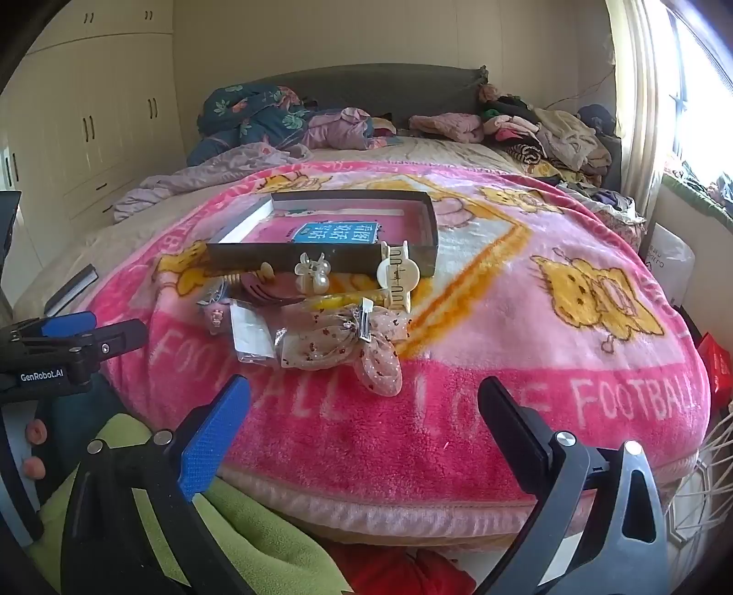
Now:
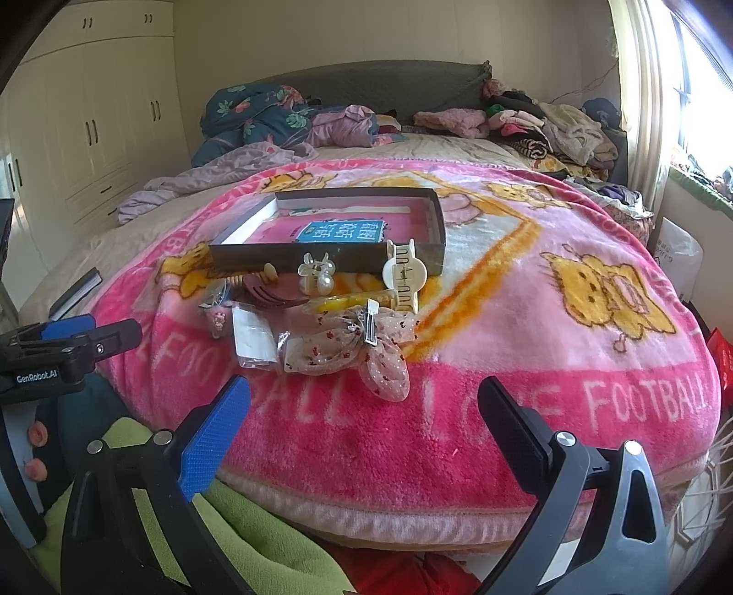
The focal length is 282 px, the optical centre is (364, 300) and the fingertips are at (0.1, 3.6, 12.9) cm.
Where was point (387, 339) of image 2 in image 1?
[380, 336]
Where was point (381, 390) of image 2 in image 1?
[375, 385]
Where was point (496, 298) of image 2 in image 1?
[487, 299]
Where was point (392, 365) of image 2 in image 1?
[386, 361]
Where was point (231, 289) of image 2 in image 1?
[228, 287]
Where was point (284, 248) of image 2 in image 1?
[280, 248]
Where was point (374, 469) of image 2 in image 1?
[368, 462]
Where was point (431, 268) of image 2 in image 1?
[424, 269]
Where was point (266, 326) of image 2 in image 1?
[263, 323]
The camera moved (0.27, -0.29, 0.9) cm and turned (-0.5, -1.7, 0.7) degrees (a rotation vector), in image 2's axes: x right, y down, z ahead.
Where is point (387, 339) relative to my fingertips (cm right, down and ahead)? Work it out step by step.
Same point in image 1: (380, 336)
Lens distortion: small
Without the rotation = (380, 336) rotated by (0.5, 1.7, -0.7) degrees = (389, 333)
Shift in y = 333 - 339 = -6 px, too small to triangulate
Depth by eye ≈ 22.0 cm
Right of the camera = (x - centre x) × depth / focal length = (387 - 364) × 22.0 / 282 = 1.8 cm
Down from the camera = (y - centre y) × depth / focal length = (339 - 300) × 22.0 / 282 = 3.0 cm
Offset = (right, down, depth) - fingertips = (1.8, 3.0, 22.0) - (0.1, 3.6, 12.9) = (1.7, -0.6, 9.1) cm
Is that point where the fingertips would close? no
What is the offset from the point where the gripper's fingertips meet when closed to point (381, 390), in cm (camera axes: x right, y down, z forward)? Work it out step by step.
Same point in image 1: (375, 385)
Lens distortion: small
Without the rotation = (375, 385) rotated by (0.5, 1.7, -0.7) degrees = (384, 382)
Shift in y = 382 - 390 = -8 px, too small to triangulate
Depth by eye ≈ 20.0 cm
Right of the camera ≈ 1.2 cm
Down from the camera ≈ 6.6 cm
Offset = (right, down, depth) - fingertips = (1.2, 6.6, 20.0) - (0.1, 3.6, 12.9) = (1.1, 3.0, 7.1) cm
Is that point where the fingertips would close? no
